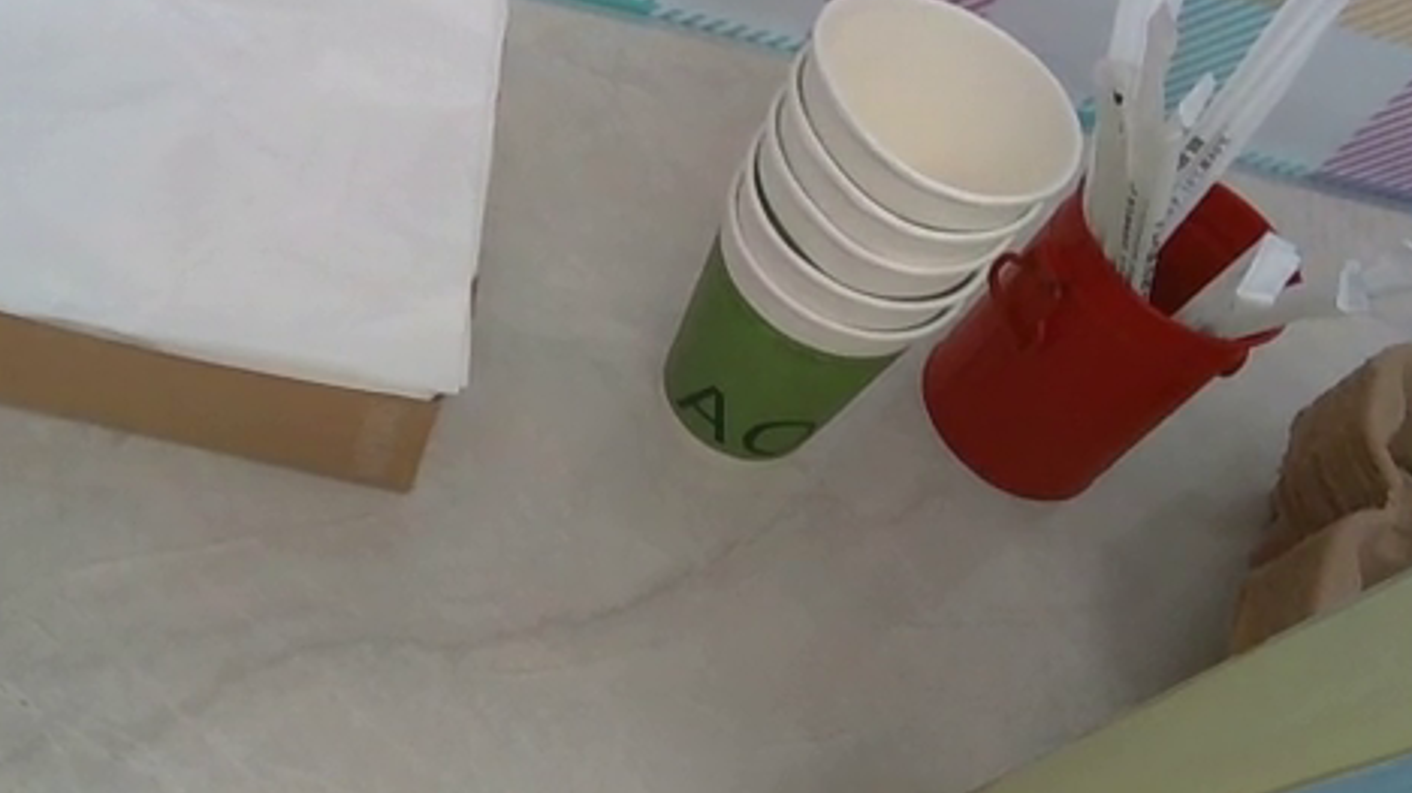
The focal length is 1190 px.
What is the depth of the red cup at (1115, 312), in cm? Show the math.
Real size ≈ 14.8 cm
Endpoints: (948, 445), (1250, 206)
Size in pixels = √((1250 - 948)² + (445 - 206)²) = 385 px
Depth = focal length · real size / size in pixels = 1190 · 14.8 / 385 = 45.7 cm
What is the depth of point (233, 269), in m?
0.381
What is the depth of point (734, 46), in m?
0.652
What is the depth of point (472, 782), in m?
0.382
